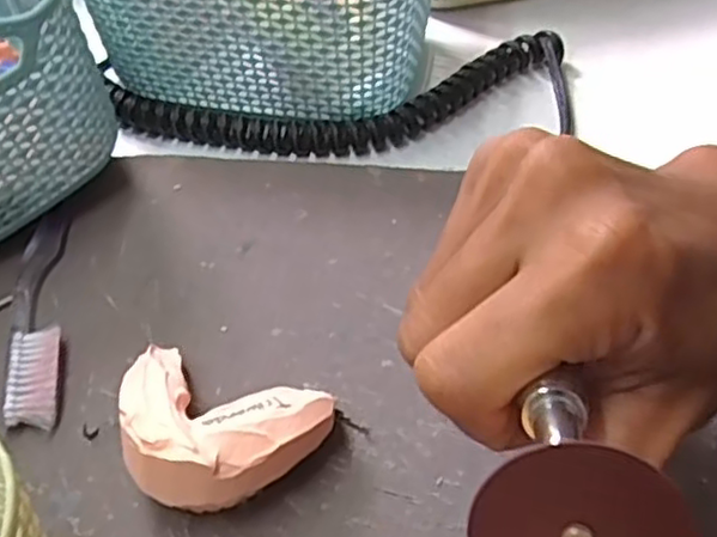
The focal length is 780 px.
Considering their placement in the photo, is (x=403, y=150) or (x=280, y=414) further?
(x=403, y=150)

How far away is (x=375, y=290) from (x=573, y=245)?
0.149 m

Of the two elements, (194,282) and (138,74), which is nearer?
(194,282)

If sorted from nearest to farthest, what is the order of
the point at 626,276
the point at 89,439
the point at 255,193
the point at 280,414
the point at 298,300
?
the point at 626,276, the point at 280,414, the point at 89,439, the point at 298,300, the point at 255,193

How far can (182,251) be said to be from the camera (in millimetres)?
322

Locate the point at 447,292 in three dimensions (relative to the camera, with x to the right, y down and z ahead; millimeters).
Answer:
(20, 5, 183)

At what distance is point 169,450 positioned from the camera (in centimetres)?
22.6

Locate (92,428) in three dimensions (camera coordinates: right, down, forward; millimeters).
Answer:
(-89, 53, 267)

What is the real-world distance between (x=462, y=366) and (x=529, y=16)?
12.65 inches

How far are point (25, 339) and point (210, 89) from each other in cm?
14.4

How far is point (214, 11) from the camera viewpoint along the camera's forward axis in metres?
0.323

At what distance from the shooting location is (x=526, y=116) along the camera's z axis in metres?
0.385

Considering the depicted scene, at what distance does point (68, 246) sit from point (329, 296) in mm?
114

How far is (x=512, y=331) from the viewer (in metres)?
0.163

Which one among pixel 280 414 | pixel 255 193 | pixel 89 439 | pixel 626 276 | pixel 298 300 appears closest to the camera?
pixel 626 276

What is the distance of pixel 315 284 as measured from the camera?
0.307 m

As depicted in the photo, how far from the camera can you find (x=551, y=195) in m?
0.172

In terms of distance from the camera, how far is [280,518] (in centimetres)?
24.7

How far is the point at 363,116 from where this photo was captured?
358 millimetres

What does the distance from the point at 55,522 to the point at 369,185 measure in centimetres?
17.8

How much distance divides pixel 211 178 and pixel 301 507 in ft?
0.521

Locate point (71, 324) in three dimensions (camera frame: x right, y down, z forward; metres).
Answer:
(-0.109, 0.021, 0.298)

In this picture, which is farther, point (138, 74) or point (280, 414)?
point (138, 74)
